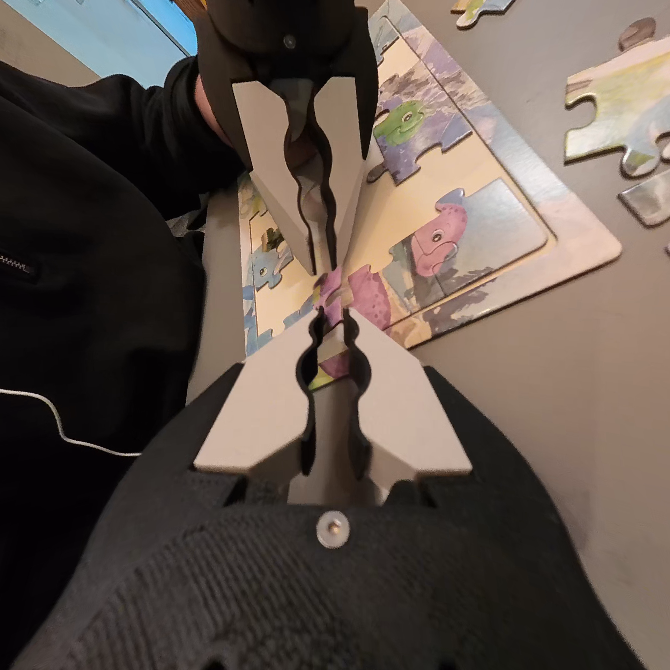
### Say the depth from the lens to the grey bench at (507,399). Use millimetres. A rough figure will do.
113 millimeters.

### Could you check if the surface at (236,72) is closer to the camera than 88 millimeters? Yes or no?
No.

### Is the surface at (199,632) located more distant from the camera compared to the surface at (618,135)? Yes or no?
No.

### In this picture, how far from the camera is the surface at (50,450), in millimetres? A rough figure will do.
216 millimeters.

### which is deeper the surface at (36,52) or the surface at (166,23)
The surface at (166,23).

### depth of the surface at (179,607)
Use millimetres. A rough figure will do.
41 millimeters.

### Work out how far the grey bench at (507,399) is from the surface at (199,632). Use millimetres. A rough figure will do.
116 millimeters.

